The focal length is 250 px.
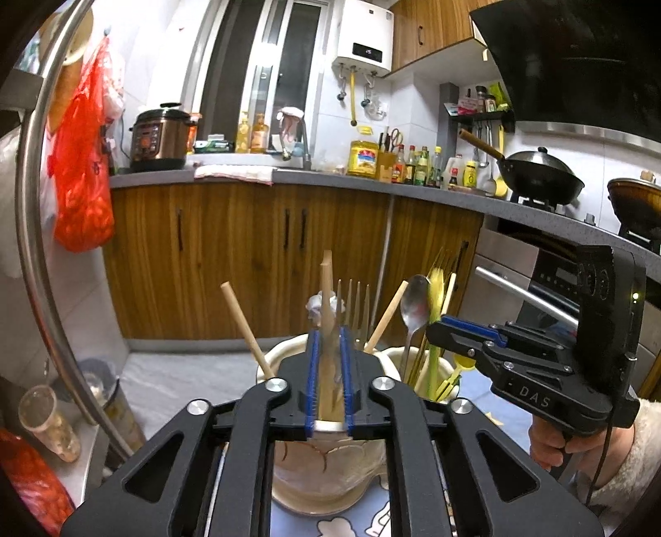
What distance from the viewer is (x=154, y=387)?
0.760m

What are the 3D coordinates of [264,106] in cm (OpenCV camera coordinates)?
(-41.1, -103.2, 129.6)

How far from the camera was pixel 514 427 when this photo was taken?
0.232 m

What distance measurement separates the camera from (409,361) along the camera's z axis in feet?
0.723

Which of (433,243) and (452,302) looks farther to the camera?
(433,243)

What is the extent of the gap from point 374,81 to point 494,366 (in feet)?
5.625

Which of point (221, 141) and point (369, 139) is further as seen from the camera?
point (369, 139)

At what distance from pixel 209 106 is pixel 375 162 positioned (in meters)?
1.071

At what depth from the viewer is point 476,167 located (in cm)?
110.9

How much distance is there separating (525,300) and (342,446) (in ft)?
1.765

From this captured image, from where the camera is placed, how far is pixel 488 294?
0.589m

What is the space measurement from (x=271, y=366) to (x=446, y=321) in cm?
13.2

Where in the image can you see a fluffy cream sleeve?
[636, 459]

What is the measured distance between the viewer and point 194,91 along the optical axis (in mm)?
1094

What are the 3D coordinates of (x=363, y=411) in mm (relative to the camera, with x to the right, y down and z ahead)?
(10, 43, 71)

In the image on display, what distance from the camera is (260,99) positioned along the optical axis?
4.170 feet

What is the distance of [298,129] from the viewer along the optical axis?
3.871ft

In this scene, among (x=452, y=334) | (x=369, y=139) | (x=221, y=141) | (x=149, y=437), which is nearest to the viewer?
(x=452, y=334)

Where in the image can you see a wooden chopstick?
(327, 289)
